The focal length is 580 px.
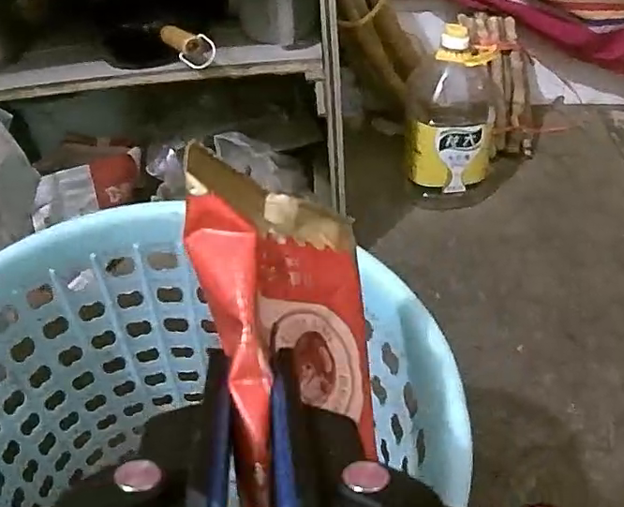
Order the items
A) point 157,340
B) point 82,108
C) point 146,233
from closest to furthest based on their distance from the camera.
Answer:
1. point 146,233
2. point 157,340
3. point 82,108

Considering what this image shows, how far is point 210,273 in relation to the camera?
117mm

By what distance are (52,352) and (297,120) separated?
0.775 m

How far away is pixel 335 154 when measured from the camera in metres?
0.831

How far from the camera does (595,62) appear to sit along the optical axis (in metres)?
1.159

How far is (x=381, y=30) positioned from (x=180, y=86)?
38.4 cm

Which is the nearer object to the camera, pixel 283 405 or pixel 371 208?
pixel 283 405

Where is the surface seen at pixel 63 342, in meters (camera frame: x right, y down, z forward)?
(-0.139, 0.052, 0.301)

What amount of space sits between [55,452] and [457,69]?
0.857 m

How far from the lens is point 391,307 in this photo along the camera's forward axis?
0.245 m

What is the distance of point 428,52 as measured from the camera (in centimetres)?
115.9

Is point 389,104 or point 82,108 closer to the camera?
point 82,108

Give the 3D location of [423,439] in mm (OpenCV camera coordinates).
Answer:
(45, 73, 218)

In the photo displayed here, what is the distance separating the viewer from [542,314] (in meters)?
0.890

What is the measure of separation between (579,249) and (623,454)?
41.0cm

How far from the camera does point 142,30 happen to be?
728 mm

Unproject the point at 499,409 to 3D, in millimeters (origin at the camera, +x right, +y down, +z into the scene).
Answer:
(272, 224, 778)

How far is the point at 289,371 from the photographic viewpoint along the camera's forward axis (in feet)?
0.355

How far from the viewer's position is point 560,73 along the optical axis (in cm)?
123.0

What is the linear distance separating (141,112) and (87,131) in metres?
0.111

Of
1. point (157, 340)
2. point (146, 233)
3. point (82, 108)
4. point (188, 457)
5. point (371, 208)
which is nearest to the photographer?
point (188, 457)

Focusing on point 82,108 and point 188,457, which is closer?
point 188,457

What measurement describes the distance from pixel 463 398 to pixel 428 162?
845mm
